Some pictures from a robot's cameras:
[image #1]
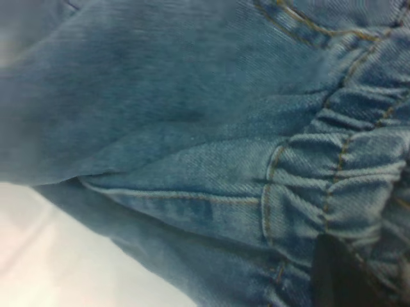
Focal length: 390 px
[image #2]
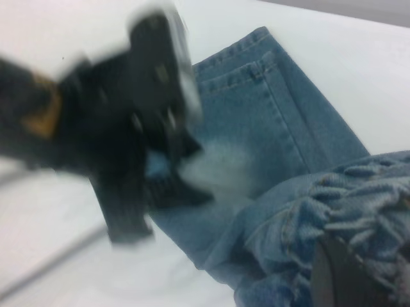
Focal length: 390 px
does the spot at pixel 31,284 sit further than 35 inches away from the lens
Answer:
nope
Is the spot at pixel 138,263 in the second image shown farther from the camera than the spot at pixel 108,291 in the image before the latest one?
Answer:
yep
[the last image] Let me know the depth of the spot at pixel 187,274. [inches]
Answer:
about 14.6 inches
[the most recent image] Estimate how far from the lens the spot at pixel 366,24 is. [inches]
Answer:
about 16.6 inches
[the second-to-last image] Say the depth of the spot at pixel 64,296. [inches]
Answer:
about 9.3 inches
